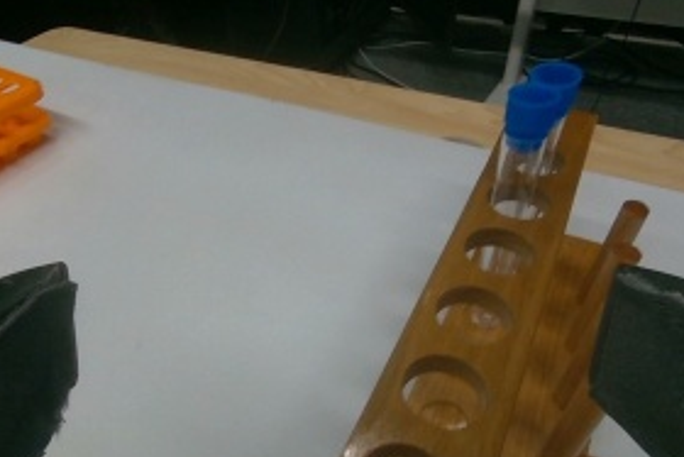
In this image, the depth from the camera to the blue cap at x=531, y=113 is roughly 0.17 meters.
